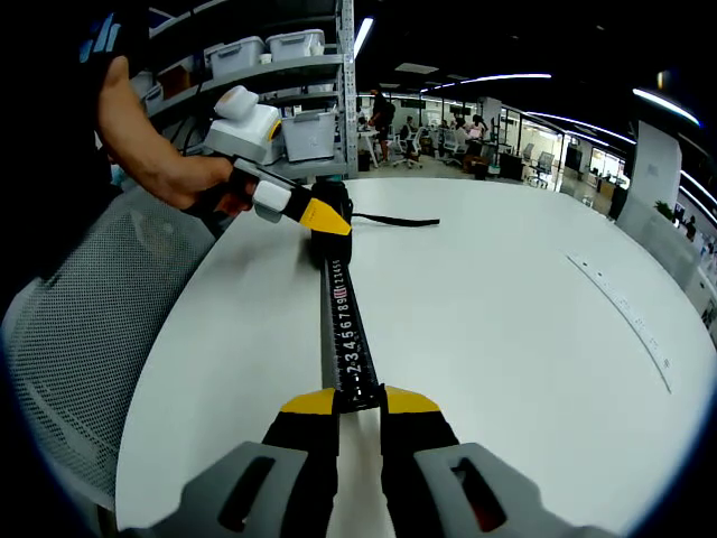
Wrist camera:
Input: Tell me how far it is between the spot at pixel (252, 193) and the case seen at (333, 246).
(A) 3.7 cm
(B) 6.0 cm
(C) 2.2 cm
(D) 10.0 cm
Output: (D)
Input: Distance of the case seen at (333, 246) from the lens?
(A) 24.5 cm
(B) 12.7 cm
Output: (A)
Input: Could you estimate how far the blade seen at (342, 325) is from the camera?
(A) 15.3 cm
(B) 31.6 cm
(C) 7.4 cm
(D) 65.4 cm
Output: (A)
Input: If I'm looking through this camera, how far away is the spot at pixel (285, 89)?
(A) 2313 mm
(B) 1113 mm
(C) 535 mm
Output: (B)
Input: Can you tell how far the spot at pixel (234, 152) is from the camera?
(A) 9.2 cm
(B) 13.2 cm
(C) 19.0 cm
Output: (C)
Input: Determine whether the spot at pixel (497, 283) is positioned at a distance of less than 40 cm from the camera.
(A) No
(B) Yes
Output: (B)
